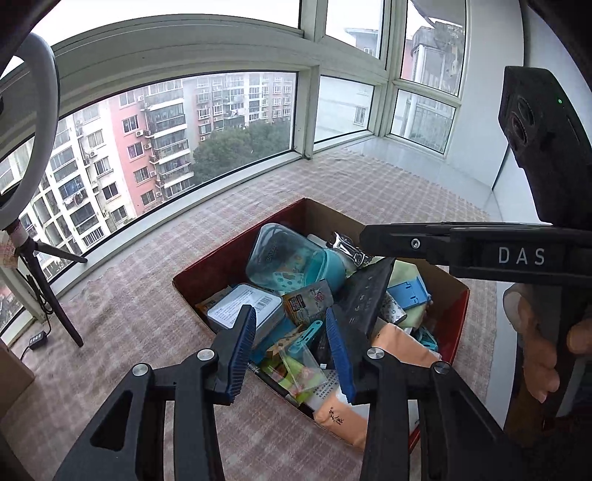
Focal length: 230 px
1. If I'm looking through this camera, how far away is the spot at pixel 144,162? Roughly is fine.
Depth: 38 cm.
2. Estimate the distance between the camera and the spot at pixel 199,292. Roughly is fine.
That's 28 cm.
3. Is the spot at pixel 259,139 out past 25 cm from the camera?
yes
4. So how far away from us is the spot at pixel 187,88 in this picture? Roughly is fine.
The depth is 36 cm.
